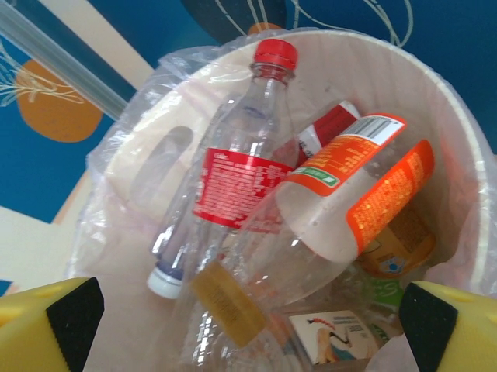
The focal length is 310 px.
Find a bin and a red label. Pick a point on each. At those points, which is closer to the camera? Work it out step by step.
Bin: pixel (435, 93), depth ≈ 14.9 cm
Red label: pixel (241, 171), depth ≈ 18.4 cm
Depths: 14.9 < 18.4
Closer: bin
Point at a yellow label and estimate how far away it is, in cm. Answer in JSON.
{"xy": [226, 303], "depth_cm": 15.4}
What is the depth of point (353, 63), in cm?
19.8
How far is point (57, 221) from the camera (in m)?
0.617
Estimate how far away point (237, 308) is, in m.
0.152
